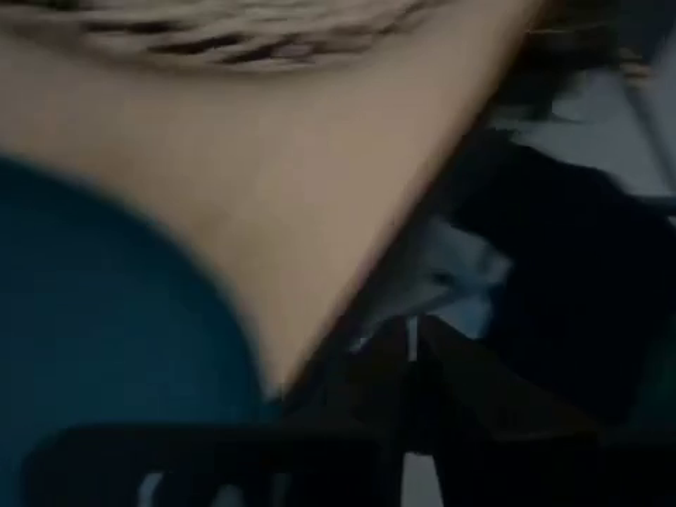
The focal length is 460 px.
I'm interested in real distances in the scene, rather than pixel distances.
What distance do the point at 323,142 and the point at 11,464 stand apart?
163 millimetres

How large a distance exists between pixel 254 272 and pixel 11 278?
8.0 centimetres

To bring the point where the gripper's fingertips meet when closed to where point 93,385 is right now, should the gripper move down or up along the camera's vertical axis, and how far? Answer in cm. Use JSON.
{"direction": "down", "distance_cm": 2.8}

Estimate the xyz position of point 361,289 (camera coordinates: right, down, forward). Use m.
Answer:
(0.012, 0.017, 0.217)

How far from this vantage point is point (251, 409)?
0.20m

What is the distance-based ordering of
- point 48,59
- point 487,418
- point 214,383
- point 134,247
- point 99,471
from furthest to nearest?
1. point 214,383
2. point 134,247
3. point 48,59
4. point 487,418
5. point 99,471

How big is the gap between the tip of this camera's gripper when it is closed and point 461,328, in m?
0.15

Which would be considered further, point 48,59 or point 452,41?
point 452,41

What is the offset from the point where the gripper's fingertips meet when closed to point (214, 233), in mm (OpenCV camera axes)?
(-66, -28, 73)

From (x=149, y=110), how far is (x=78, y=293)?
0.223 feet

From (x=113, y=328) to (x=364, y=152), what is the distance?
0.400 ft

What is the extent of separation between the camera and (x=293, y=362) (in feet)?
0.68

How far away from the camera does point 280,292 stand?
0.651 feet

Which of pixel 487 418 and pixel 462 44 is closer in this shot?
pixel 487 418

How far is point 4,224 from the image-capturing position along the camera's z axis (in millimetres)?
151

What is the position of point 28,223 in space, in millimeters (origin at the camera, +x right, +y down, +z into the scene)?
(-99, -10, 153)

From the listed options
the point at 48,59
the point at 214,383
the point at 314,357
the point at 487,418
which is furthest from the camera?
the point at 314,357

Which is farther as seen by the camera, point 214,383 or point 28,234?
point 214,383

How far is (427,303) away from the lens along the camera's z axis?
0.779 feet

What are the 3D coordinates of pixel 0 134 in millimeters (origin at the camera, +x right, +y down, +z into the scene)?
(-102, -36, 146)

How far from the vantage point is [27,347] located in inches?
6.32

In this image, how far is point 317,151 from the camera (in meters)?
0.19

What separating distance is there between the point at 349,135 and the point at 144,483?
17.7cm

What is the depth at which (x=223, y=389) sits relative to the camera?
19.5 centimetres

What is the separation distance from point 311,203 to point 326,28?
0.230 ft

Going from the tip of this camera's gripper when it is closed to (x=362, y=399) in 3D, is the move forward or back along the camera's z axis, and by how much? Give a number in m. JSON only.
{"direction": "back", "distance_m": 0.044}

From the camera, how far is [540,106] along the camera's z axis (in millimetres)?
223
